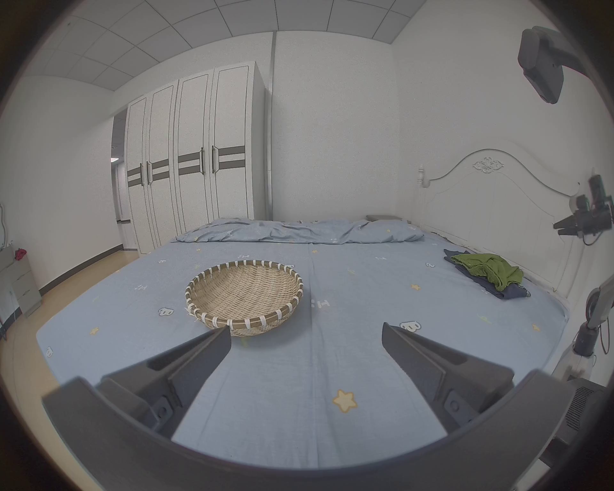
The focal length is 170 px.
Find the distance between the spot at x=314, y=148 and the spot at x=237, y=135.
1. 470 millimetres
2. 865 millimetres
2. 865 millimetres
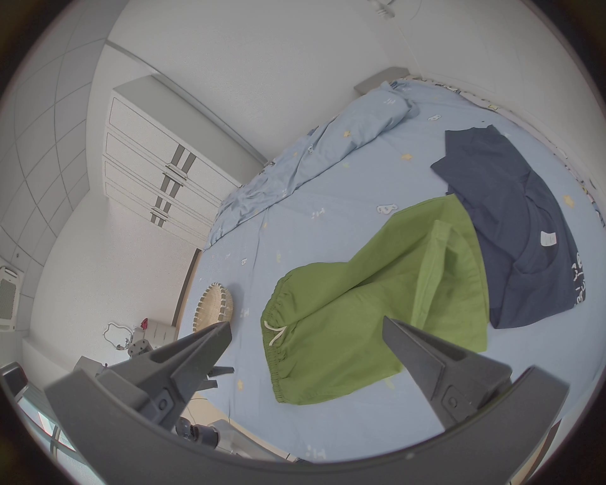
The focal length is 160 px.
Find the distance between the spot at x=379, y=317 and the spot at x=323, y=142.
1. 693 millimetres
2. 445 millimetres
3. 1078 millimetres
1. 693 millimetres
